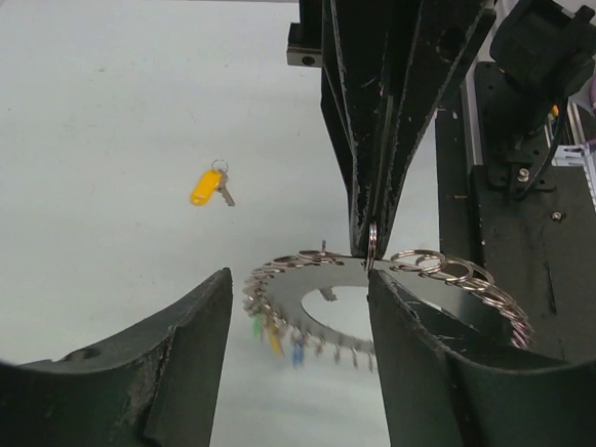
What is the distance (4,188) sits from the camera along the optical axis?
481 millimetres

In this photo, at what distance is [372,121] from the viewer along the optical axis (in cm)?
13.7

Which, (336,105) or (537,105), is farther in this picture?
(537,105)

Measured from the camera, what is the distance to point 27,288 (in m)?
0.411

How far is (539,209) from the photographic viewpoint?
416mm

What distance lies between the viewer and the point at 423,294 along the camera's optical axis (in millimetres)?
170

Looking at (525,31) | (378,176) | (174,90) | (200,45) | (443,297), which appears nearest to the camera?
(378,176)

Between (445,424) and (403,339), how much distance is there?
0.029m

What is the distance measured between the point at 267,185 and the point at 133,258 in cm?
16.4

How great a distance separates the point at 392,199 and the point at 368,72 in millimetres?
45

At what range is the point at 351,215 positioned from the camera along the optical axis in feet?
0.514

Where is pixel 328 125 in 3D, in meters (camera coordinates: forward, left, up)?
(0.184, -0.014, 0.045)

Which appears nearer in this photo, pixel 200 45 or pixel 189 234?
pixel 189 234

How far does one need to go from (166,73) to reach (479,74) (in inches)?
16.60

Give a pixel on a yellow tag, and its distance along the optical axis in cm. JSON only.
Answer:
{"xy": [208, 186], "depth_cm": 46.0}

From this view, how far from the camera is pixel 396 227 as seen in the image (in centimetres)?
42.4

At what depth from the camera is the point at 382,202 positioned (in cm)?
14.9

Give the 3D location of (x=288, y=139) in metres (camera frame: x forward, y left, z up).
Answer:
(0.490, 0.011, 0.101)
